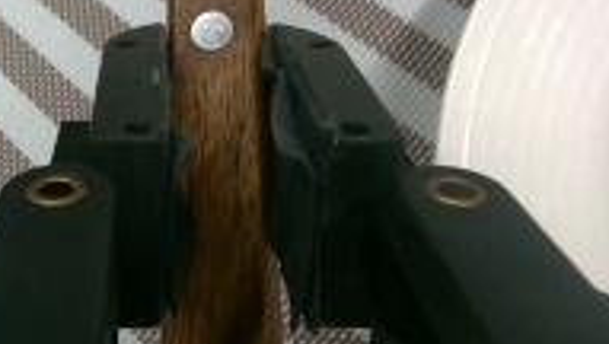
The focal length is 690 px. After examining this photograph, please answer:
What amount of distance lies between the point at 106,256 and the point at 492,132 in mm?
91

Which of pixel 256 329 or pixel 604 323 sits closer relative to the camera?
pixel 604 323

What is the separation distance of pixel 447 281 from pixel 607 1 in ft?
0.336

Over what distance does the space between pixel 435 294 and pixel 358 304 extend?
0.021 metres

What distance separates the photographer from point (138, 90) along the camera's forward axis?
0.089 meters

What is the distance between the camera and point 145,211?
80mm

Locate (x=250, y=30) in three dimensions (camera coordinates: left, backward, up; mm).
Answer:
(8, -103, 21)

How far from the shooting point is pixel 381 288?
8.4 cm

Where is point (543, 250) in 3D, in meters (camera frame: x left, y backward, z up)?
(-0.022, -0.073, -0.007)

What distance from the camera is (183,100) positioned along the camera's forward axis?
0.100 metres

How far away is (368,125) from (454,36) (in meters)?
0.104

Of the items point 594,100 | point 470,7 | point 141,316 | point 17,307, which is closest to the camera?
point 17,307

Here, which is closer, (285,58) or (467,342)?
(467,342)

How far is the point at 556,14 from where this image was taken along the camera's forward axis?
0.145 meters

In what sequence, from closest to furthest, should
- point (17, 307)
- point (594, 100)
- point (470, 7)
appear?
1. point (17, 307)
2. point (594, 100)
3. point (470, 7)

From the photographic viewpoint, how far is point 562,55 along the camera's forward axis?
0.473 ft

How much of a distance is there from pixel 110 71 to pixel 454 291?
5.4cm

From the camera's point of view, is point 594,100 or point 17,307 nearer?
point 17,307

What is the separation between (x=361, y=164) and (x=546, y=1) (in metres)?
0.082

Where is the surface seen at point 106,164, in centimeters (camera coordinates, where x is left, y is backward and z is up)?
(2.3, -7.8, 0.1)

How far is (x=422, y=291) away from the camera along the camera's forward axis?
0.235 ft

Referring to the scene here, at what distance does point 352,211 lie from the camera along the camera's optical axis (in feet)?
0.276

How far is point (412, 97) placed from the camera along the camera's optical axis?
0.572ft
